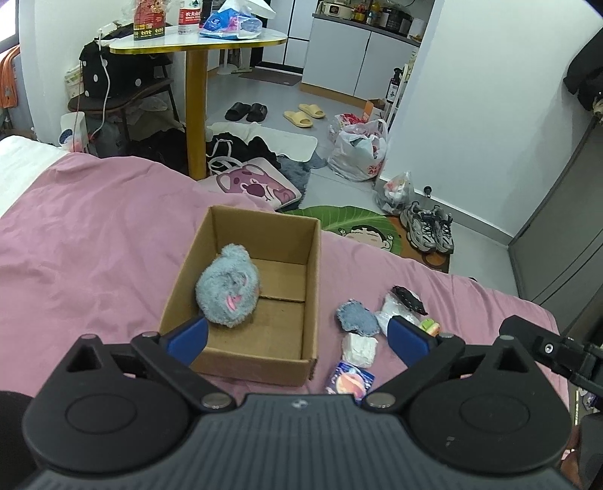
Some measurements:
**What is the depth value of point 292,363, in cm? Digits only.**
23.7

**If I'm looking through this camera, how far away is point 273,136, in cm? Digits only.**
155.2

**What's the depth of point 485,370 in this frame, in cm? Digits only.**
6.4

